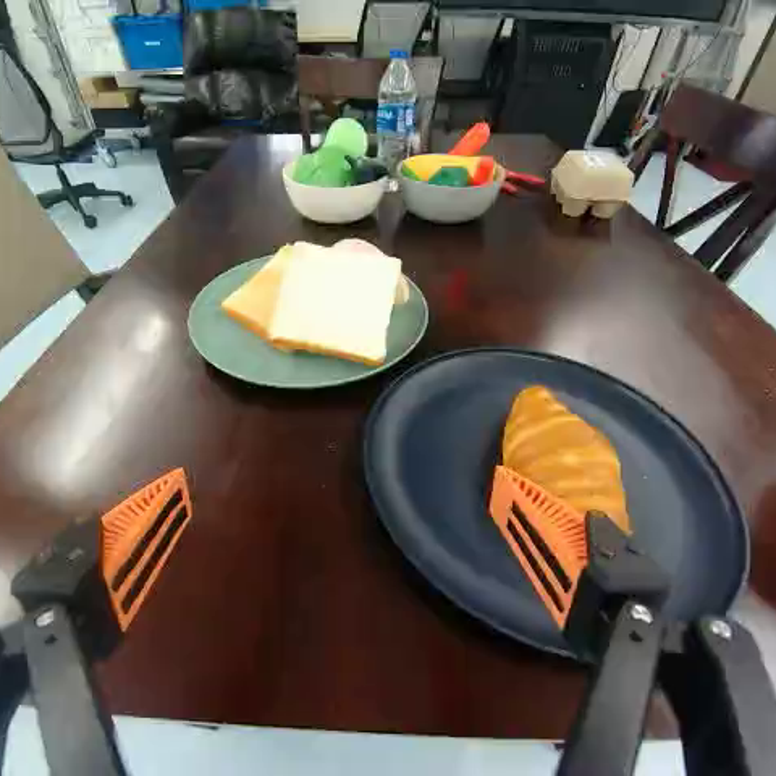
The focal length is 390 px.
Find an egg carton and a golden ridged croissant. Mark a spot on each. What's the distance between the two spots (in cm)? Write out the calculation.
Egg carton: at (592, 181), depth ~ 59.4 cm
Golden ridged croissant: at (565, 458), depth ~ 24.6 cm
Difference across the image ~ 45.7 cm
Depth difference = 59.4 - 24.6 = 34.8 cm
Total distance = sqrt(difference across the image**2 + depth difference**2) = sqrt(45.7**2 + 34.8**2) = 57.4 cm
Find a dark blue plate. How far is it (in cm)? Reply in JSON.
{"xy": [447, 558], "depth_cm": 23.7}
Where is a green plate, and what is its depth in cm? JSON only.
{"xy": [220, 348], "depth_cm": 38.9}
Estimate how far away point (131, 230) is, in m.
2.460
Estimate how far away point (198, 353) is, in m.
0.396
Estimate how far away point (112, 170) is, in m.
3.357
